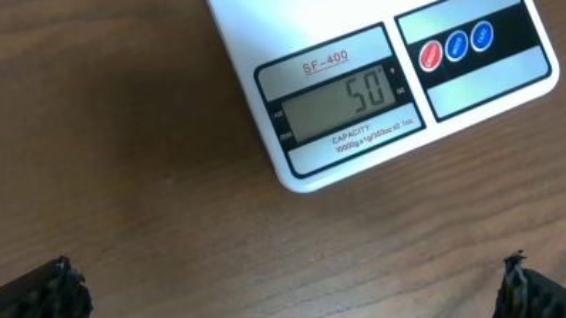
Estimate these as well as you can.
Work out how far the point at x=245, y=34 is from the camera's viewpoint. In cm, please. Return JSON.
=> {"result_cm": 21}
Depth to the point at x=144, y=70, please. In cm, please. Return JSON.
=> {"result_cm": 23}
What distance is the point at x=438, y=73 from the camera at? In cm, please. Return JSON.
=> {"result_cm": 22}
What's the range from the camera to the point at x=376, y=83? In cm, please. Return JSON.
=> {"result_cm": 22}
